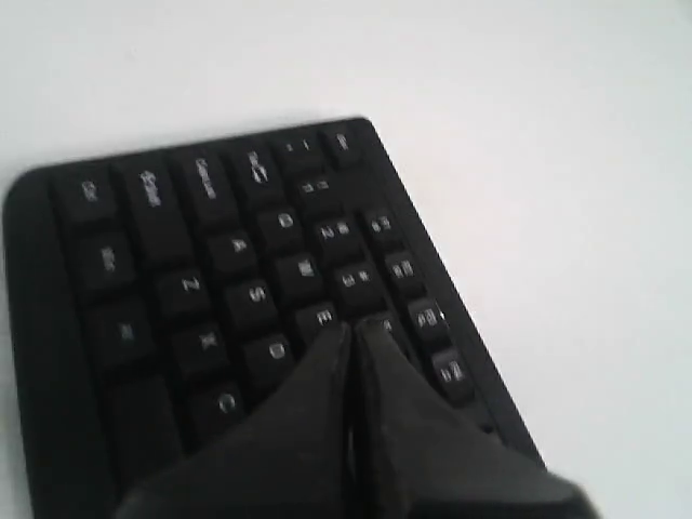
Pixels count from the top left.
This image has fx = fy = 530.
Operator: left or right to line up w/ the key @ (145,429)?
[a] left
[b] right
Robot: [a]
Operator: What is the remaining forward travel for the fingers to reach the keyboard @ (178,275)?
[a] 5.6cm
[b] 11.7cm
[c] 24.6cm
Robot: [a]
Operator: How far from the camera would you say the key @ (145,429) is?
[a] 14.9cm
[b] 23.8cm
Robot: [a]
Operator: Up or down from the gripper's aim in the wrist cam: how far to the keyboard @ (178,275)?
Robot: up 0.3cm
